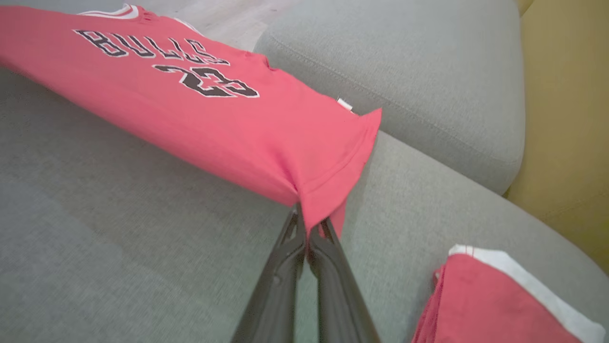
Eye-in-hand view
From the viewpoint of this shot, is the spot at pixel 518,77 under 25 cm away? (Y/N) N
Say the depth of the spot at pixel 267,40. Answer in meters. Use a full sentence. The spot at pixel 267,40 lies at roughly 0.434 m from the camera.
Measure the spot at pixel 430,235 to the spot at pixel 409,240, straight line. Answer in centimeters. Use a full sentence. The straight-line distance between the spot at pixel 430,235 and the spot at pixel 409,240 is 2.7 cm.
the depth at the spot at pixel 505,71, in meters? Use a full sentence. The estimated depth of the spot at pixel 505,71 from the camera is 0.493 m.
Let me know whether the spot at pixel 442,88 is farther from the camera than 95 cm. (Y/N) N
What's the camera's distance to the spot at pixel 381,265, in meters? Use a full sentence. The estimated depth of the spot at pixel 381,265 from the camera is 0.194 m.
